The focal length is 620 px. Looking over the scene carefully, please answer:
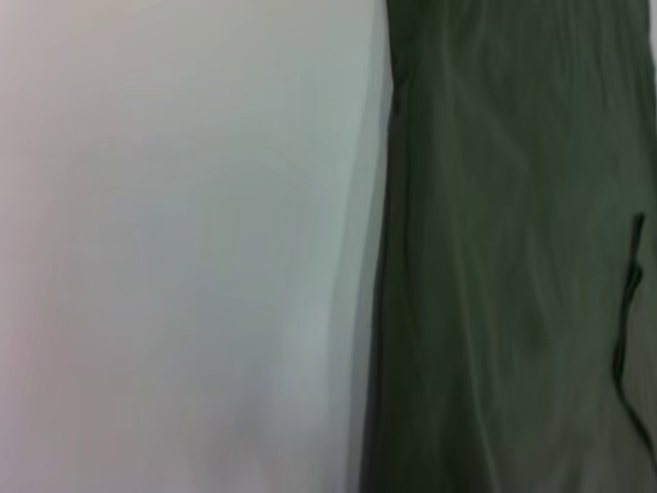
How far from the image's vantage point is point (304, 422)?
0.178 meters

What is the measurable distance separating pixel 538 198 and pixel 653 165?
11.45 inches

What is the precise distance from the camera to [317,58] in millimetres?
206

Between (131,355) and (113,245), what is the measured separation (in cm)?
2.5

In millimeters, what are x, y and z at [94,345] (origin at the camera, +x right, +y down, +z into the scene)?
(-47, 20, 132)

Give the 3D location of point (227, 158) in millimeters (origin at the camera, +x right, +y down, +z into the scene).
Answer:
(-25, -24, 168)

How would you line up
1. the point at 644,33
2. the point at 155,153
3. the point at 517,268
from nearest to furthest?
the point at 155,153 < the point at 517,268 < the point at 644,33

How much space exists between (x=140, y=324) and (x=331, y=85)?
0.109 meters

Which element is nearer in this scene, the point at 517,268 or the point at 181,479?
the point at 181,479

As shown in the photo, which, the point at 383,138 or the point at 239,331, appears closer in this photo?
the point at 239,331

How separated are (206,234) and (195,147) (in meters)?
0.023

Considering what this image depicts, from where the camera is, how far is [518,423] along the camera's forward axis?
28.6 centimetres

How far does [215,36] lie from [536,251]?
0.726 feet

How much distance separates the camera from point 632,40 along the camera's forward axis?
60.1cm

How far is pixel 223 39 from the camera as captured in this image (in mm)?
174

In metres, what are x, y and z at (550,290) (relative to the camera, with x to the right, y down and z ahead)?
(0.122, 0.022, 0.337)

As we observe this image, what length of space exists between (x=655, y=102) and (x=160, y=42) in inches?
23.80

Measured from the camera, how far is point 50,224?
0.128 m

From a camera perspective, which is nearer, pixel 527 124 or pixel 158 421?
pixel 158 421

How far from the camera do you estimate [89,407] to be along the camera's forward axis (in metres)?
0.129

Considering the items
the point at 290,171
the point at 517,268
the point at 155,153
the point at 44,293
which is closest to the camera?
the point at 44,293

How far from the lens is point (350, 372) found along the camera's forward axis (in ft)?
0.645

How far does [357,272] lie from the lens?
207mm
